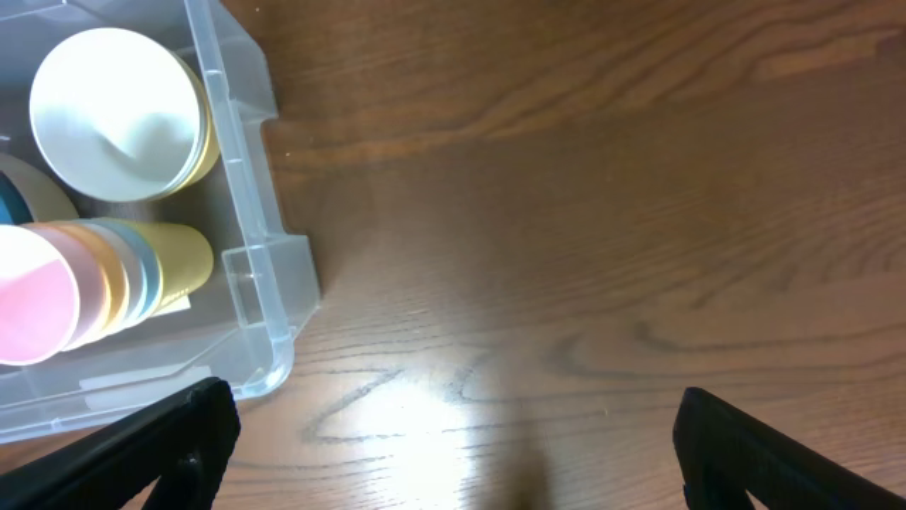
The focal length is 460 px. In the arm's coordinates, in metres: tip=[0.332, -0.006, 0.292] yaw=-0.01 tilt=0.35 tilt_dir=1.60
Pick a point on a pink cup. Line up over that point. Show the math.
Pink cup: at (38, 289)
Spot straight below the gripper: (455, 266)
Gap right in the image ≈ -0.221 m
Gap up in the image ≈ 0.003 m
Image right, in the arm's axes = (cos(yaw), sin(yaw)) = (cos(-0.01), sin(-0.01)) = (1.000, -0.010)
Image up, in the arm's axes = (-sin(yaw), cos(yaw)) = (0.010, 1.000)
Move = gap right × image right + gap up × image up = -0.221 × (1.000, -0.010) + 0.003 × (0.010, 1.000) = (-0.221, 0.005) m
New position = tip + move = (0.332, -0.006) + (-0.221, 0.005) = (0.111, -0.001) m
Distance to move = √((-0.221)² + 0.005²) = 0.221 m
Lined up before moving (within 0.02 m)? 0.221 ≥ 0.02, so no
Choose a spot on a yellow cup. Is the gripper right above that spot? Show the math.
Yellow cup: at (184, 252)
Spot straight below the gripper: (455, 266)
Gap right in the image ≈ -0.206 m
Gap up in the image ≈ 0.014 m
Image right, in the arm's axes = (cos(yaw), sin(yaw)) = (cos(-0.01), sin(-0.01)) = (1.000, -0.010)
Image up, in the arm's axes = (-sin(yaw), cos(yaw)) = (0.010, 1.000)
Move = gap right × image right + gap up × image up = -0.206 × (1.000, -0.010) + 0.014 × (0.010, 1.000) = (-0.206, 0.016) m
New position = tip + move = (0.332, -0.006) + (-0.206, 0.016) = (0.126, 0.010) m
Distance to move = √((-0.206)² + 0.016²) = 0.207 m
Lined up (within 0.02 m)? 0.207 ≥ 0.02, so no
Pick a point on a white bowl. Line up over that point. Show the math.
White bowl: at (118, 111)
Spot straight below the gripper: (455, 266)
Gap right in the image ≈ -0.256 m
Gap up in the image ≈ 0.120 m
Image right, in the arm's axes = (cos(yaw), sin(yaw)) = (cos(-0.01), sin(-0.01)) = (1.000, -0.010)
Image up, in the arm's axes = (-sin(yaw), cos(yaw)) = (0.010, 1.000)
Move = gap right × image right + gap up × image up = -0.256 × (1.000, -0.010) + 0.120 × (0.010, 1.000) = (-0.255, 0.123) m
New position = tip + move = (0.332, -0.006) + (-0.255, 0.123) = (0.077, 0.117) m
Distance to move = √((-0.255)² + 0.123²) = 0.283 m
Lined up before moving (within 0.02 m)? 0.283 ≥ 0.02, so no
